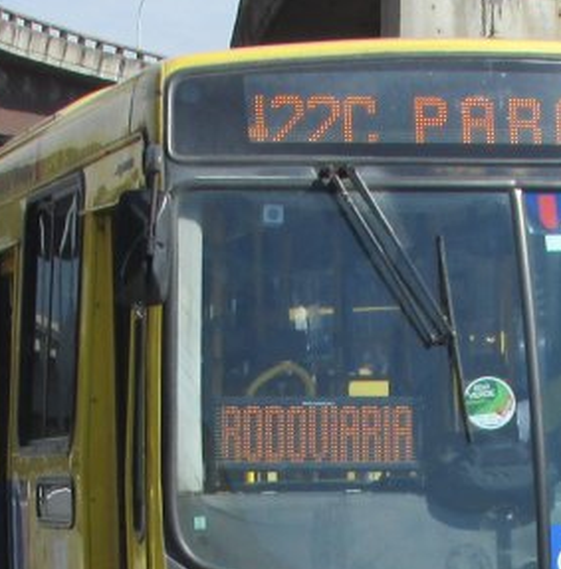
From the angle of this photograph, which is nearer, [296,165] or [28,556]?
[296,165]

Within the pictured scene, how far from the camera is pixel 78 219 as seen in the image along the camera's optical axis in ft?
31.3

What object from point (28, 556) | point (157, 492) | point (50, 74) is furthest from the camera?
point (50, 74)

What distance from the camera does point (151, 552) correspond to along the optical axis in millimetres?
8086

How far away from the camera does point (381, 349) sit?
820 cm

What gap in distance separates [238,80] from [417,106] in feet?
1.91

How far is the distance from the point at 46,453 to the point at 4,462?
3.54 ft

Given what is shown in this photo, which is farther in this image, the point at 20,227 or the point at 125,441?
the point at 20,227

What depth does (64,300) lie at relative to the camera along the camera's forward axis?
31.7 ft

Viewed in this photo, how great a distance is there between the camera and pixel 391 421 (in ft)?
26.6

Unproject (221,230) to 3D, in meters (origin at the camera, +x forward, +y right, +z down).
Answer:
(8.27, -0.19, -0.17)

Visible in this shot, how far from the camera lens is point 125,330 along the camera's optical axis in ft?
28.9

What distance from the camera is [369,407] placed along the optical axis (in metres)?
8.14

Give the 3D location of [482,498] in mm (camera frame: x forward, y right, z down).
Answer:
(8014, 619, 655)

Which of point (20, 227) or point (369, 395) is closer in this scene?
point (369, 395)

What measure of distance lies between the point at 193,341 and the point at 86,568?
1128mm

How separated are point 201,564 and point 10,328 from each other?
3.06 m

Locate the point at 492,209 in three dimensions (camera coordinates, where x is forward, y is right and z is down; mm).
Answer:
(8340, 673, -239)

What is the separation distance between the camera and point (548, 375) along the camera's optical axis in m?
8.17

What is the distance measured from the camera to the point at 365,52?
8605mm

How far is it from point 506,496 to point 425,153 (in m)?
1.15

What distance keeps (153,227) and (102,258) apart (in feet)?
3.69

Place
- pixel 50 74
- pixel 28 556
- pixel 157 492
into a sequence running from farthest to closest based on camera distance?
1. pixel 50 74
2. pixel 28 556
3. pixel 157 492
